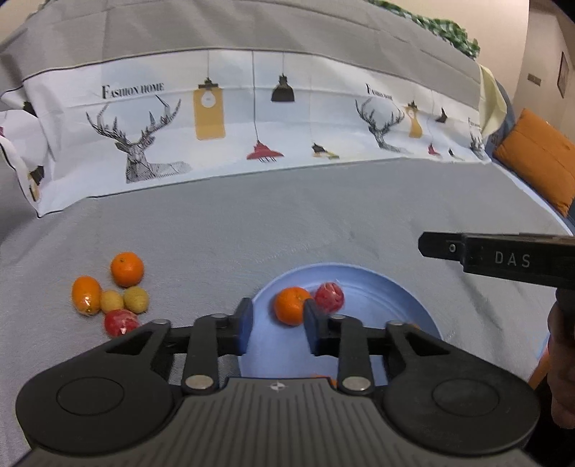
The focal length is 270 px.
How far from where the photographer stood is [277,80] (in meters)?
0.511

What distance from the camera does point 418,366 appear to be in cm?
6.1

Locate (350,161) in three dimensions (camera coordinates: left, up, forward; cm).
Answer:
(-15.6, 17.5, 56.3)

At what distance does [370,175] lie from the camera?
0.531m

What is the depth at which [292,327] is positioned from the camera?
9.73 inches

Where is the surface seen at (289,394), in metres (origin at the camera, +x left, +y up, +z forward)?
(-0.002, -0.037, 0.057)

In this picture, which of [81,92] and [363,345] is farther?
[81,92]

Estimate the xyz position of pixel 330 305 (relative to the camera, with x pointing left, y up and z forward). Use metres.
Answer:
(-0.049, -0.064, 0.252)

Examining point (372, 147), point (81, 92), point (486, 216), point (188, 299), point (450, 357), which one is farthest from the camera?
point (372, 147)

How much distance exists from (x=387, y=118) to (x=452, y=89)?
0.399 m

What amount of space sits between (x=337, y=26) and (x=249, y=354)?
27.81 inches

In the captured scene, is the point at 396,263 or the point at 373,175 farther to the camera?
the point at 373,175

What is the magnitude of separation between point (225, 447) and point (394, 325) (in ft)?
0.253

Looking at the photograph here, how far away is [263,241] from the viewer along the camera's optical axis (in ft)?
1.118

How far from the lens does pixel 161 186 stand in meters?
0.408

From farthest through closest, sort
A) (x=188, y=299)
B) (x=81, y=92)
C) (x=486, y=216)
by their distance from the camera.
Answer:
(x=486, y=216) > (x=81, y=92) > (x=188, y=299)

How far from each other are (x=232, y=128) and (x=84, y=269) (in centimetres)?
39.8

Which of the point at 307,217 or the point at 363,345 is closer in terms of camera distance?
the point at 363,345

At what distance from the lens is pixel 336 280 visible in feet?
0.939

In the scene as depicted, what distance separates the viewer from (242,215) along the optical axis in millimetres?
375

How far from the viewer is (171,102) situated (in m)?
0.448

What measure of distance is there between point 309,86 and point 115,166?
452 mm

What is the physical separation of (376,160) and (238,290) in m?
0.495
